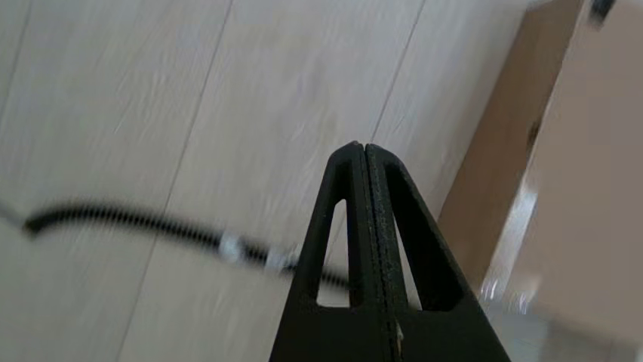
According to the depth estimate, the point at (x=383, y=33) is 56.4 cm from the camera.
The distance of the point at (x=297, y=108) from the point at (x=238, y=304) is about 25.2 cm.
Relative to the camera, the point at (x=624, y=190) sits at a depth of 47.5 cm.
